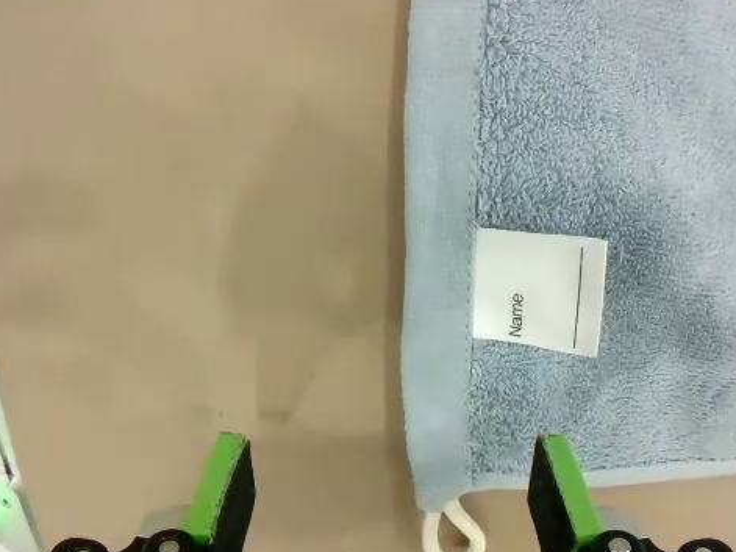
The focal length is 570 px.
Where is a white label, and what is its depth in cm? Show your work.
Location: (539, 291)
Endpoints: (471, 287), (602, 298)
Span in pixels = √((602 - 471)² + (298 - 287)²) = 131 px
True span ≈ 3.5 cm
Depth = focal length · true span / span in pixels = 570 · 3.5 / 131 = 15.2 cm
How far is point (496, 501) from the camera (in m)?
0.171
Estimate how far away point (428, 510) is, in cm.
16.7
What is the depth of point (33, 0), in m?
0.120
